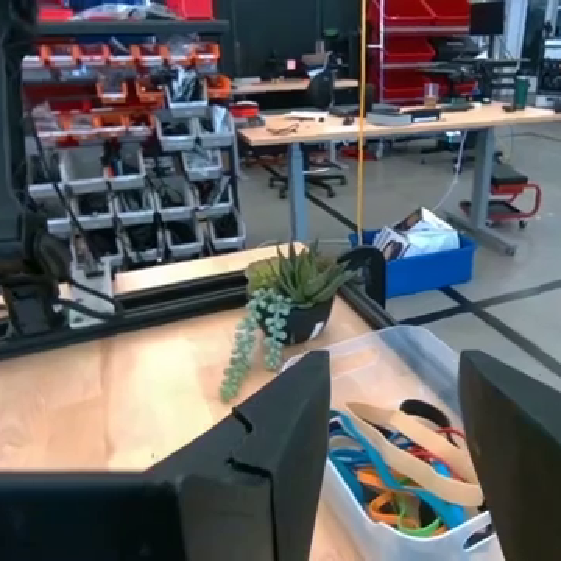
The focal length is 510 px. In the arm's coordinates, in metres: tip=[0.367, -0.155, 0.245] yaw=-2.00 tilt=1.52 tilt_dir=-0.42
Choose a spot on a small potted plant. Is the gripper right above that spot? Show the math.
Small potted plant: pixel (295, 279)
Where the gripper would land: below the picture
Error right in the picture ≈ -0.068 m
Error up in the picture ≈ 0.398 m
Picture right, in the arm's axes = (cos(yaw), sin(yaw)) = (cos(-2.00), sin(-2.00)) = (-0.416, -0.909)
Picture up, in the arm's axes = (-sin(yaw), cos(yaw)) = (0.909, -0.416)
Move = error right * picture right + error up * picture up = -0.068 * (-0.416, -0.909) + 0.398 * (0.909, -0.416) = (0.390, -0.104) m
Goal = tip + move = (0.367, -0.155) + (0.390, -0.104) = (0.757, -0.259) m
Length of the move = sqrt(0.390^2 + (-0.104)^2) = 0.404 m
Lined up (within 0.02 m)? 0.404 >= 0.02, so no
